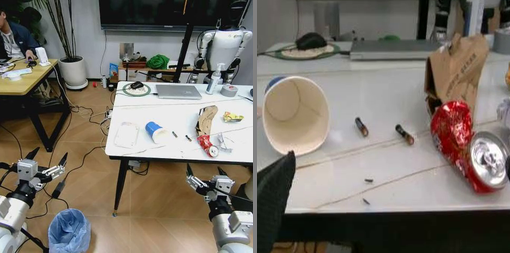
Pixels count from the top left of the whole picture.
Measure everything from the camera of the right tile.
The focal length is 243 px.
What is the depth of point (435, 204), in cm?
26.9
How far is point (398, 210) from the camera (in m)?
0.265
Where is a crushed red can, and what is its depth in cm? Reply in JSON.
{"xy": [470, 145], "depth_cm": 28.0}
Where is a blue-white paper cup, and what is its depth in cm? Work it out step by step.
Location: (295, 114)
Edges: (262, 116), (329, 116)
Apparent span = 329 - 262 = 67 px
Real span ≈ 9.0 cm
Distance = focal length × real span / apparent span = 243 × 9.0 / 67 = 32.6 cm
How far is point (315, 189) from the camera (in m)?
0.288
